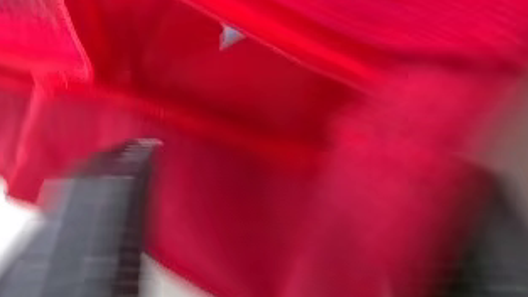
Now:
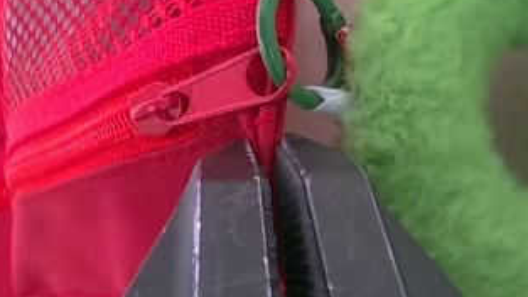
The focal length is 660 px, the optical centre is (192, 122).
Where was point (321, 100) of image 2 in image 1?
moved
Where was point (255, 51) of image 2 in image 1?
moved
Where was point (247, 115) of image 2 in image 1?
moved
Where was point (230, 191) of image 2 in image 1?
on the gripper
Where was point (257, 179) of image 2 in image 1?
on the gripper
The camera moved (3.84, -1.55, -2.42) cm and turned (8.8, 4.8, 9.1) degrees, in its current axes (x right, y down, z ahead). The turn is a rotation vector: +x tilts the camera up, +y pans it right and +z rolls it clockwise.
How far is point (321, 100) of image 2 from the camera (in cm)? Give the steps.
Same point in image 1: it moved, so can't triangulate
Estimated depth ≈ 9.6 cm
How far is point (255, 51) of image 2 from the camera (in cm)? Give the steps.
Same point in image 1: it moved, so can't triangulate
Estimated depth ≈ 9.8 cm
